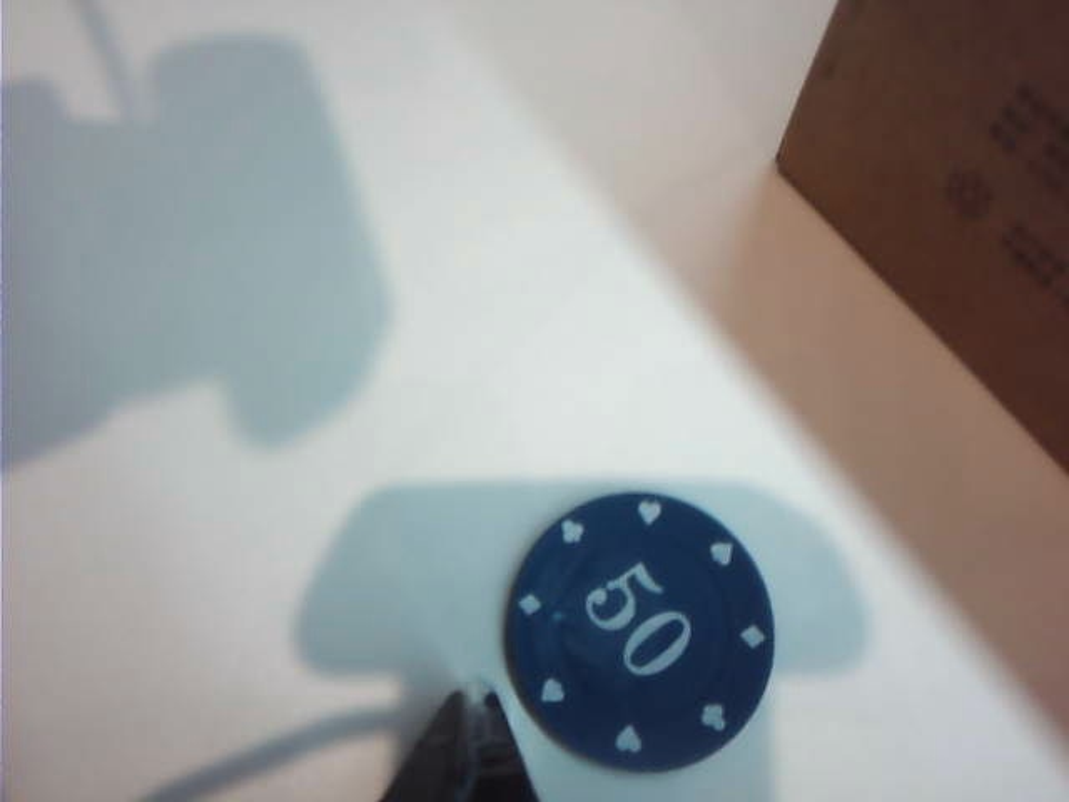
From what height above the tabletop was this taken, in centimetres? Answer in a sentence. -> The camera is 11.8 centimeters above the tabletop.
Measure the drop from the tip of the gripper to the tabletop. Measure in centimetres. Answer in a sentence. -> The tool tip's height over the tabletop is 1.6 centimeters.
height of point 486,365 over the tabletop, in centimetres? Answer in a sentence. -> Point 486,365 is 0.0 centimeters above the tabletop.
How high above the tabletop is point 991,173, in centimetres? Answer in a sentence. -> Relative to the tabletop, the height of point 991,173 is 3.2 centimeters.
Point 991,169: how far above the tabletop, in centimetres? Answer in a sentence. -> Relative to the tabletop, the height of point 991,169 is 3.2 centimeters.
